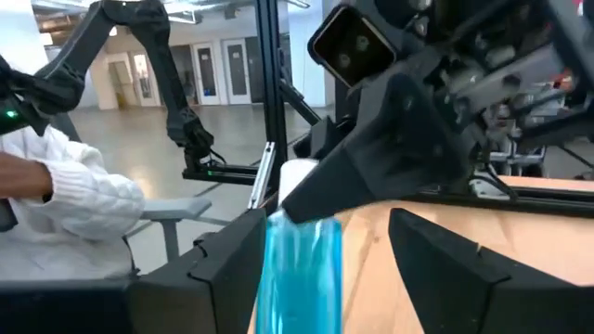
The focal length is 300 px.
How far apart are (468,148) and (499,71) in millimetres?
34

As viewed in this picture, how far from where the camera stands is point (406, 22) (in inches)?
6.45

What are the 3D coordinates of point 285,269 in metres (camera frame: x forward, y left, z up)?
(0.129, 0.006, -0.044)

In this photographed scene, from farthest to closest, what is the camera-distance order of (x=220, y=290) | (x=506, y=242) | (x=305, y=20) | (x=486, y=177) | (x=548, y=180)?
(x=305, y=20), (x=548, y=180), (x=486, y=177), (x=506, y=242), (x=220, y=290)

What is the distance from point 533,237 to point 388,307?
27.4cm

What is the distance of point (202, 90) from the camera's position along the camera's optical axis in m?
4.953

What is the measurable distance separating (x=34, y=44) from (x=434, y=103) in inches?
189.86

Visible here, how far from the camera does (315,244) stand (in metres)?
0.132

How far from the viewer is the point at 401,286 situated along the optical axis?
1.187ft

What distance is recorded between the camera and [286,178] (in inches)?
6.13

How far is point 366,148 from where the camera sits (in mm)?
135

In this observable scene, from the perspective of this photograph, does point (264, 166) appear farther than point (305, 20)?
No

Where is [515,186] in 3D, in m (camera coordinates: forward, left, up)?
(0.575, -0.420, -0.034)

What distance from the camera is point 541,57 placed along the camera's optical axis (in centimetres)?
10.4

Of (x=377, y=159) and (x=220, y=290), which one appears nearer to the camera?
(x=220, y=290)

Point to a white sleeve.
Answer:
[71,209]

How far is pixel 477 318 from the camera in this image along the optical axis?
0.061 metres
